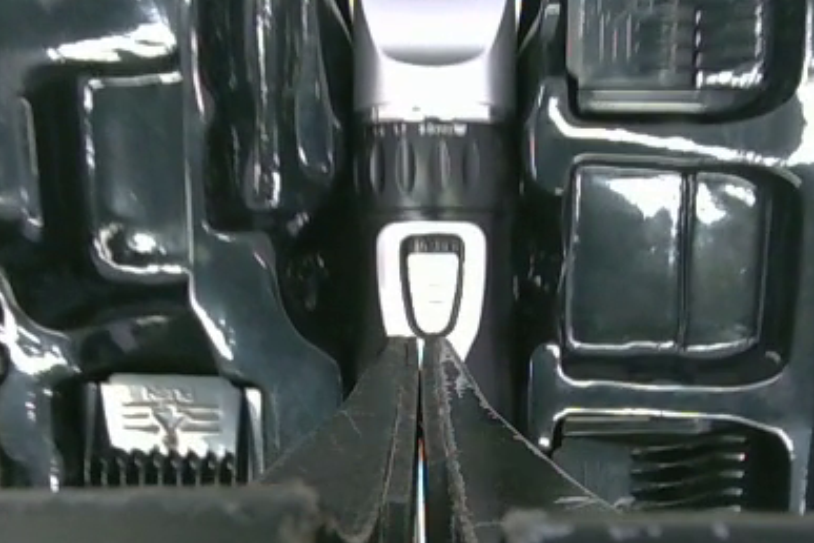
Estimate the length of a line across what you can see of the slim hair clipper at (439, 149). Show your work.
Real size: about 3.7 cm
Edge pixels: (354, 149), (514, 149)
Size in pixels = 514 - 354 = 160 px
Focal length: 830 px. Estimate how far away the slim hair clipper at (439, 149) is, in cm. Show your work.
Depth = focal length * real size / size in pixels = 830 * 3.7 / 160 = 19.2 cm
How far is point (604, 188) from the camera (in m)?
0.191
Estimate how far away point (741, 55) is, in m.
0.185
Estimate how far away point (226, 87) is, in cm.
19.1
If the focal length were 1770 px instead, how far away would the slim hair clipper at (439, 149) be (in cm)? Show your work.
Depth = focal length * real size / size in pixels = 1770 * 3.7 / 160 = 40.9 cm
